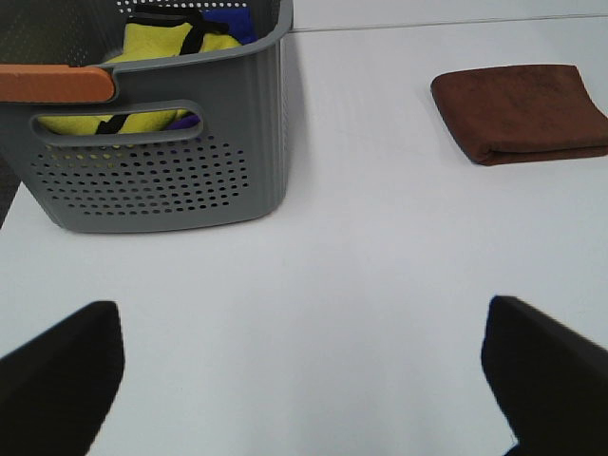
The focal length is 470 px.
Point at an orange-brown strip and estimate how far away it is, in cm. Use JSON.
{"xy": [57, 83], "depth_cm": 28.8}
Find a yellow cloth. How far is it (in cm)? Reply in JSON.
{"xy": [162, 48], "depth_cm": 50.0}
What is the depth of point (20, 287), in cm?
40.2
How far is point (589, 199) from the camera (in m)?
0.449
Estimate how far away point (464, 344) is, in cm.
36.0
